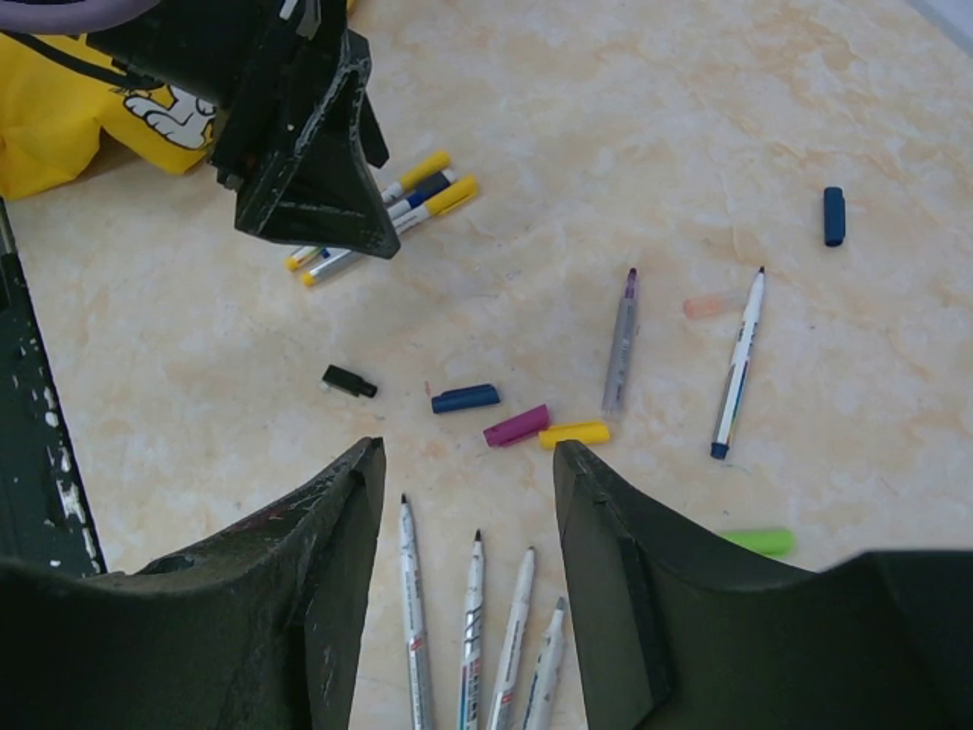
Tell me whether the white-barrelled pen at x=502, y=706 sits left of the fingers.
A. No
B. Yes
A. No
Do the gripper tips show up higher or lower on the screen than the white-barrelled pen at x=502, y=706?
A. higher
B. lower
A. higher
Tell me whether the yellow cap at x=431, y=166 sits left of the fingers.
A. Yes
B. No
A. Yes
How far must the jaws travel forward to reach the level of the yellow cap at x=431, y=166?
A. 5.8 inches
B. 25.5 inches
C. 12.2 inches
C. 12.2 inches
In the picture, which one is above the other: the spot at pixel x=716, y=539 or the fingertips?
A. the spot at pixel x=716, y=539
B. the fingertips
B. the fingertips
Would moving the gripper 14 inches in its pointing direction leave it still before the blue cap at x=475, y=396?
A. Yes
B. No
B. No
